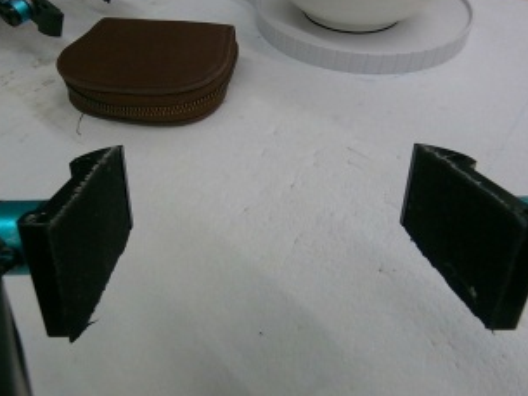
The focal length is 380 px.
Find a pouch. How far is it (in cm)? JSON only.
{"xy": [146, 70], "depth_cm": 21.7}
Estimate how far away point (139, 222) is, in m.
0.179
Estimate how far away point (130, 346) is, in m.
0.141
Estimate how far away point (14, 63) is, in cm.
28.1
